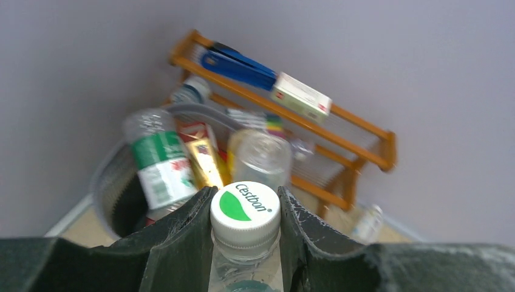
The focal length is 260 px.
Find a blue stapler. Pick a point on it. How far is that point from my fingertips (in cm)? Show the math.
Where the fingertips would meet: pixel (248, 191), depth ≈ 14.8 cm
Blue stapler: pixel (222, 60), depth ≈ 49.9 cm
Ahead = object depth − fingertip depth = 49.9 − 14.8 = 35.1 cm
Right of the fingertips ≈ -6.6 cm
Down from the fingertips ≈ -19.2 cm
Straight-line distance = √(ahead² + right² + down²) = √(35.1² + (-6.6)² + (-19.2)²) = 40.5 cm
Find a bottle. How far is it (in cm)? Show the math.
Position in the image: (165, 174)
Edges: (138, 168), (185, 156)
Apparent span = √((185 − 138)² + (168 − 156)²) = 49 px
Actual span ≈ 5.9 cm
Distance from the camera = focal length × actual span / apparent span = 260 × 5.9 / 49 = 31.3 cm
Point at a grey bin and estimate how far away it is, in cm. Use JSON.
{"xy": [115, 187], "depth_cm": 35.4}
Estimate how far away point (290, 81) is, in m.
0.522
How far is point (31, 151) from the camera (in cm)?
40.1
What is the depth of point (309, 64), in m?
0.581
